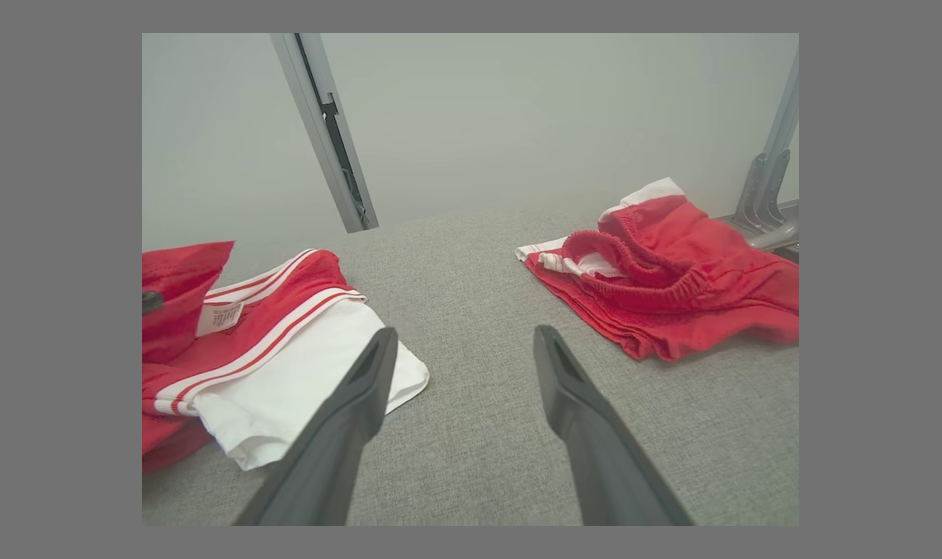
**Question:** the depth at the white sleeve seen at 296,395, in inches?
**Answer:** around 8.3 inches

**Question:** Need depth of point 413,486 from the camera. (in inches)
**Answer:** around 6.6 inches

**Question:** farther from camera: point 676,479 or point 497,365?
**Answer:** point 497,365

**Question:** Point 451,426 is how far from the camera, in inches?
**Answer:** around 7.4 inches

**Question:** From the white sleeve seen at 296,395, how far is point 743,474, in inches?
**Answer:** around 9.5 inches

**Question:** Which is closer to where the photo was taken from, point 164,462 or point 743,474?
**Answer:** point 743,474

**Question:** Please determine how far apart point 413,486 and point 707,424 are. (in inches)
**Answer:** around 6.0 inches

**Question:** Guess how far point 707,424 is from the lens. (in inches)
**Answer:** around 6.8 inches

